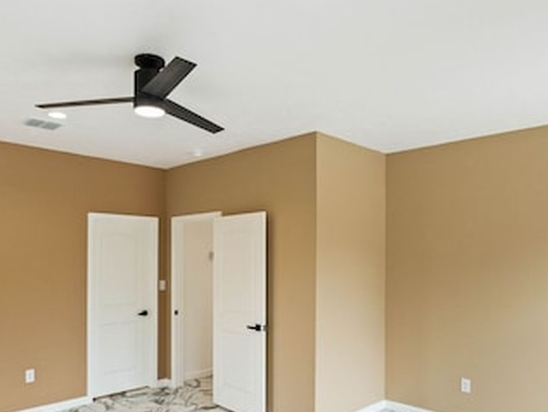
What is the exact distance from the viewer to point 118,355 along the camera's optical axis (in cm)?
503

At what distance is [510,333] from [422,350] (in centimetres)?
84

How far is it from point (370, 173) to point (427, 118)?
1044 mm

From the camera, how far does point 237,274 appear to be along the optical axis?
455 cm

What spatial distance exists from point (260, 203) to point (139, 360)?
2465mm

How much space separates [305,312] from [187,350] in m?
2.44

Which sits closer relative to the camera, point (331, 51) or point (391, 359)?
point (331, 51)

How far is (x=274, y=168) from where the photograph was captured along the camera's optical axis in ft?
14.5

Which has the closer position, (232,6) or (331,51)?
(232,6)

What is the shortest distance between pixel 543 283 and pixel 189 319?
13.0 feet

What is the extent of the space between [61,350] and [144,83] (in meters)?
3.30

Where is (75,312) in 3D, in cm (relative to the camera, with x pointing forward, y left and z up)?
(470, 212, -114)

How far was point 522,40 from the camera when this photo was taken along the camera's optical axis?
100 inches

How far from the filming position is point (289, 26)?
2.36 m

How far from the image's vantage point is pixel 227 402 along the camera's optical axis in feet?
14.9

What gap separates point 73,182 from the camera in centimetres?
483

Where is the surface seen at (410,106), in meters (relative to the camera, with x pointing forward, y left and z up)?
(3.53, -0.99, 0.70)

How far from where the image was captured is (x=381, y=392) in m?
4.67

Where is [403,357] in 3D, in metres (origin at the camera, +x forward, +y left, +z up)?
(4.62, -1.33, -1.57)

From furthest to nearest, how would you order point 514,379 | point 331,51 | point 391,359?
point 391,359, point 514,379, point 331,51

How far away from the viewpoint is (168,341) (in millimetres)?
5441

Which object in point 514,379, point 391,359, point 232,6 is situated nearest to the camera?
point 232,6

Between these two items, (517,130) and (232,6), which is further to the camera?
(517,130)
